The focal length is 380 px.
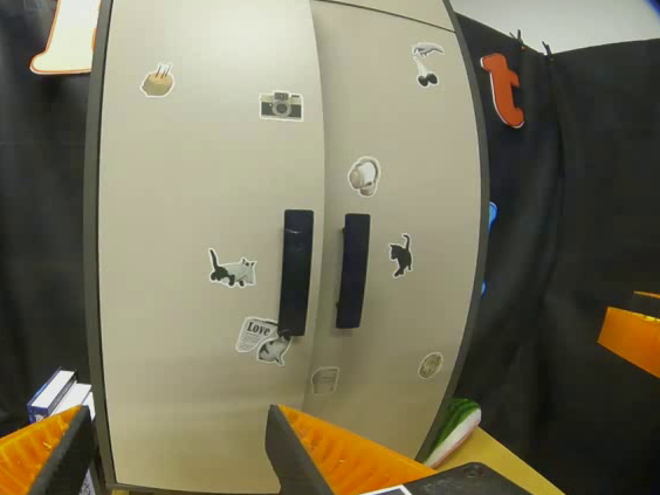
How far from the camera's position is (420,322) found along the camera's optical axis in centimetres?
46.4

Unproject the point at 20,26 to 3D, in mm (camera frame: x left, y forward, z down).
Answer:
(634, 495, -614)

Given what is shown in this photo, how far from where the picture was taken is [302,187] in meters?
0.374

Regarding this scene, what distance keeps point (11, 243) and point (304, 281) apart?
26.29 inches

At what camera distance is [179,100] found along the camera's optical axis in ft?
1.109

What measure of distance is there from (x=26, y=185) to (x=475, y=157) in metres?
0.830

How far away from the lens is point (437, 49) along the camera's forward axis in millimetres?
434

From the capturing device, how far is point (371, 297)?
1.416 feet

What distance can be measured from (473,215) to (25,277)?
857 millimetres

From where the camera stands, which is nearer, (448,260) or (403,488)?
(403,488)

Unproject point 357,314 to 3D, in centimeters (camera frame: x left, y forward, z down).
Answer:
(-3.3, 41.2, 8.2)

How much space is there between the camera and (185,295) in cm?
36.4

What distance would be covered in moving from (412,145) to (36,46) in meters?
0.804

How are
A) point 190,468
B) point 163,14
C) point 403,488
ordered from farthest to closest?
point 190,468 → point 163,14 → point 403,488

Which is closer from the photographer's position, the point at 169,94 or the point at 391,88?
the point at 169,94

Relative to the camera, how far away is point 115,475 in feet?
1.280

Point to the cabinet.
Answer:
[124, 173]

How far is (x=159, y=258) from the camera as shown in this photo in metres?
0.353
